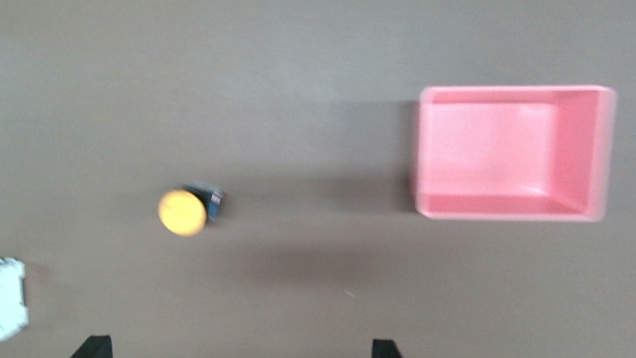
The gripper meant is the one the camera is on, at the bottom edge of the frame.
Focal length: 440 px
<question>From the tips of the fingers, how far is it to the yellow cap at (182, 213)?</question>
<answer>My estimate: 23 cm.</answer>
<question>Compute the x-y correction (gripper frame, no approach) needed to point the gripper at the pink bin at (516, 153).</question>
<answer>The gripper should go 25 cm to the right and 6 cm up.</answer>
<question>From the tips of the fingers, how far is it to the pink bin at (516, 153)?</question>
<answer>My estimate: 37 cm.</answer>
